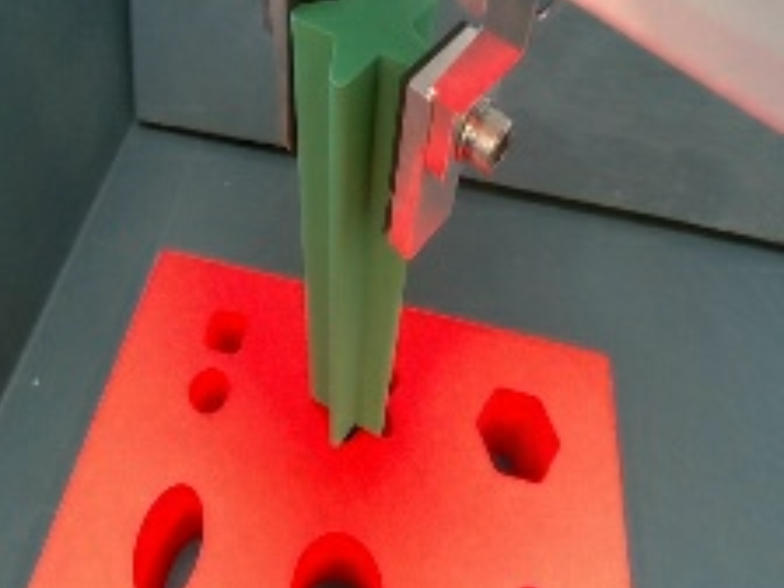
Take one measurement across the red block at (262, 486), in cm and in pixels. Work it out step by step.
True size ≈ 23.0 cm
Opposite edges: (71, 486), (617, 486)
Size in the image = 617 − 71 = 546 px
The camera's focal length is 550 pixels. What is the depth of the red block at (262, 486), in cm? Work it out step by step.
Distance = focal length × true size / size in the image = 550 × 23.0 / 546 = 23.2 cm
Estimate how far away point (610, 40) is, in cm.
34.8
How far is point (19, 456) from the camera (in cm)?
28.6
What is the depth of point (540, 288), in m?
0.341
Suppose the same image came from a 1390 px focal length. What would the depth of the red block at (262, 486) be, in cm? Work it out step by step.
Distance = focal length × true size / size in the image = 1390 × 23.0 / 546 = 58.6 cm
